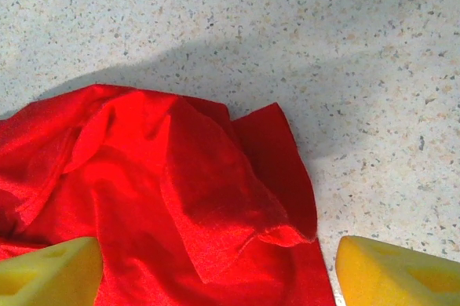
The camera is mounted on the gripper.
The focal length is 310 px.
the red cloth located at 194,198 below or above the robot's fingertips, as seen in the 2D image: Above.
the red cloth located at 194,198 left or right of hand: Left.
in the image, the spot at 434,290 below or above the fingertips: Below.
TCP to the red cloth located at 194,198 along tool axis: 4.2 cm.
